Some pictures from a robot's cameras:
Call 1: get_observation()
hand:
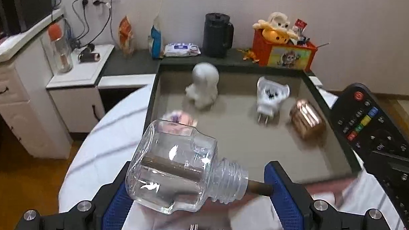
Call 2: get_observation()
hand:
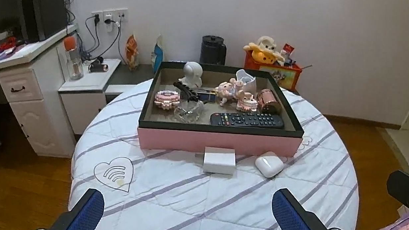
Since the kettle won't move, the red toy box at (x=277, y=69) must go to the left in the image to meet it.
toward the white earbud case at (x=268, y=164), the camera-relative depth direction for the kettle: closer
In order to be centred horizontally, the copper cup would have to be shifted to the left.
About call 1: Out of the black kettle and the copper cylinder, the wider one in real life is the black kettle.
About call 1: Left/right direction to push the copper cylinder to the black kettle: left.
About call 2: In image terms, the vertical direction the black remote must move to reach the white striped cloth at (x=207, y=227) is down.
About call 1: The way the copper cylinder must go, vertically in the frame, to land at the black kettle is up.
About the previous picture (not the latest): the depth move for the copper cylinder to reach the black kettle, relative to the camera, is farther
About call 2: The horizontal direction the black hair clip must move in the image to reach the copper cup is right.
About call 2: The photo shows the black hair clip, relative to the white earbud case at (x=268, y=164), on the left.
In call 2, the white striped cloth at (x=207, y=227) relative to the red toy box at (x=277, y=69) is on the left.
